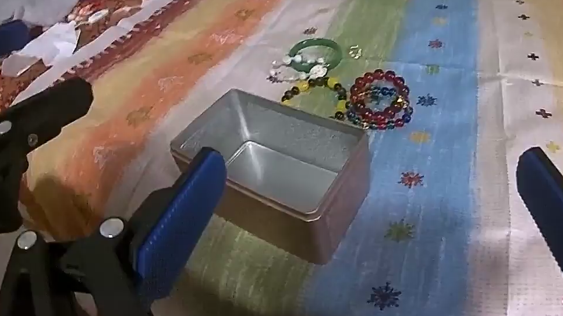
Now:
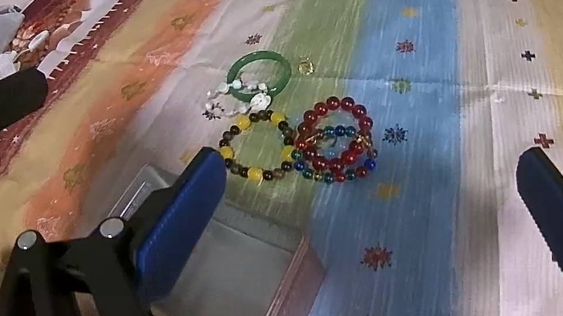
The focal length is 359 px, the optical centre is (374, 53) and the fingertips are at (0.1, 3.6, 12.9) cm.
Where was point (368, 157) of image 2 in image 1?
[406, 113]
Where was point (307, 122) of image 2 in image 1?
[357, 85]
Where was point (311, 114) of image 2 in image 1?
[361, 80]
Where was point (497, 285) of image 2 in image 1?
[509, 203]
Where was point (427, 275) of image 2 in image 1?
[452, 193]
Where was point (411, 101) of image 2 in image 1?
[439, 80]
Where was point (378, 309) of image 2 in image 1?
[412, 215]
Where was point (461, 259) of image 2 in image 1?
[479, 183]
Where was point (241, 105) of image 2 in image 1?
[301, 73]
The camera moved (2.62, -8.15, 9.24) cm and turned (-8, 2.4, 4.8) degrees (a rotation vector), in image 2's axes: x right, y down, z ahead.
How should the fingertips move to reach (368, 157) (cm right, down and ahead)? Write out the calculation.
In image 1: (406, 113)
Lens distortion: small
With the camera's turn undone = (406, 113) rotated by (8, -2.4, -4.8) degrees = (393, 60)
Disparity in y = 60 - 157 = -97 px
Pixels from centre = 60 - 53 = 7 px
Depth = (focal length × move down - pixels from centre × move ahead) / disparity = (359 × (-8.15) - 7 × 9.24) / (-97) = (-2925.85 - 64.68) / (-97) = -2990.53 / (-97) = 30.8 cm
Right of the camera ≈ -0.5 cm
Down from the camera ≈ 9.2 cm
From the fingertips = (right, down, depth) - fingertips = (-0.5, 9.2, 30.8) - (0.1, 3.6, 12.9) = (-0.6, 5.6, 17.9) cm
Would the fingertips close on that exact spot? no
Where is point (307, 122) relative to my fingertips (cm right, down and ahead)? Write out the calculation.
In image 1: (357, 85)
Lens distortion: small
With the camera's turn undone = (357, 85) rotated by (8, -2.4, -4.8) degrees = (343, 37)
Disparity in y = 37 - 122 = -85 px
Pixels from centre = 37 - 53 = -16 px
Depth = (focal length × move down - pixels from centre × move ahead) / disparity = (359 × (-8.15) - (-16) × 9.24) / (-85) = (-2925.85 - (-147.84)) / (-85) = -2778.01 / (-85) = 32.7 cm
Right of the camera ≈ -6.3 cm
Down from the camera ≈ 6.5 cm
From the fingertips = (right, down, depth) - fingertips = (-6.3, 6.5, 32.7) - (0.1, 3.6, 12.9) = (-6.4, 2.9, 19.8) cm
Would the fingertips close on that exact spot? no
